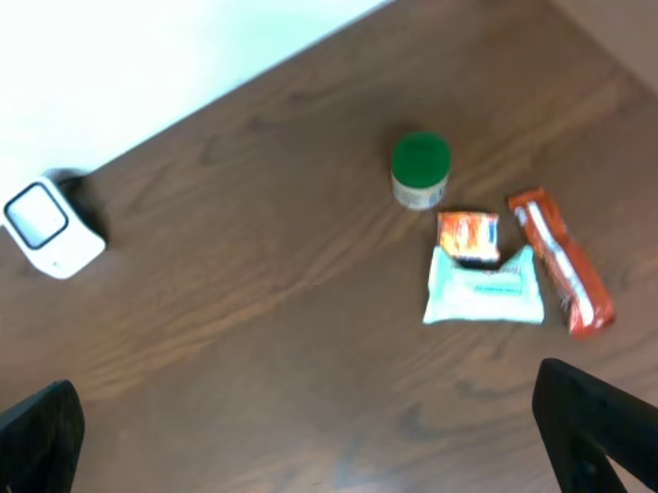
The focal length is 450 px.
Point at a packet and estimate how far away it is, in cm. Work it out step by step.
Pixel: (472, 295)
Edges: (428, 284), (536, 284)
Span in pixels = 536 - 428 = 108 px
Real span ≈ 11.7 cm
Depth = focal length · real span / span in pixels = 450 · 11.7 / 108 = 48.8 cm
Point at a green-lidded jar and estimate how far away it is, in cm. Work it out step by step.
Pixel: (420, 155)
Edges: (421, 132), (421, 210)
Span in pixels = 210 - 132 = 78 px
Real span ≈ 9.7 cm
Depth = focal length · real span / span in pixels = 450 · 9.7 / 78 = 56.0 cm
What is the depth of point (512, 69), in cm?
61.6
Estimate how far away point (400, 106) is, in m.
0.636
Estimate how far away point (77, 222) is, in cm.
61.2
